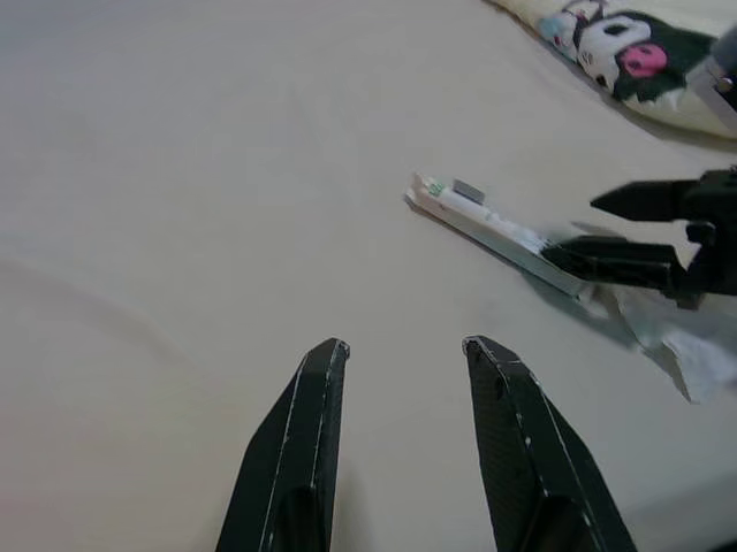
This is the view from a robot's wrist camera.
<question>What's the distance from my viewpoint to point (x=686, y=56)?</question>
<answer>Approx. 47.8 cm.</answer>
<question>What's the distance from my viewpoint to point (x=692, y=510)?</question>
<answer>Approx. 23.4 cm.</answer>
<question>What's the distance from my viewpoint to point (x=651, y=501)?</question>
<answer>Approx. 23.2 cm.</answer>
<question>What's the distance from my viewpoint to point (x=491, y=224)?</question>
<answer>Approx. 33.3 cm.</answer>
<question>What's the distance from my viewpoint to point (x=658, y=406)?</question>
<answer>Approx. 25.9 cm.</answer>
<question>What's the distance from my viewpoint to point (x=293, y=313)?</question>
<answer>Approx. 28.7 cm.</answer>
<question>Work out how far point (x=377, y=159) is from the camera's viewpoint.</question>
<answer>Approx. 40.7 cm.</answer>
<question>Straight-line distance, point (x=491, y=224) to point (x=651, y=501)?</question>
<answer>Approx. 18.7 cm.</answer>
